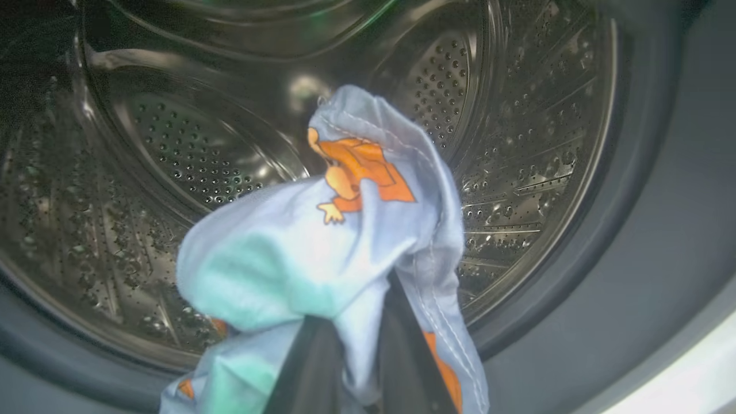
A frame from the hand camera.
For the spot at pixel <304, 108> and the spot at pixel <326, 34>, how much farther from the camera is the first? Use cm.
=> About 4.5 cm
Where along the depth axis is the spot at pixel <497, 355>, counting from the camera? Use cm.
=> About 18.8 cm
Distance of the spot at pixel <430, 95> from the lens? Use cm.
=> About 34.4 cm
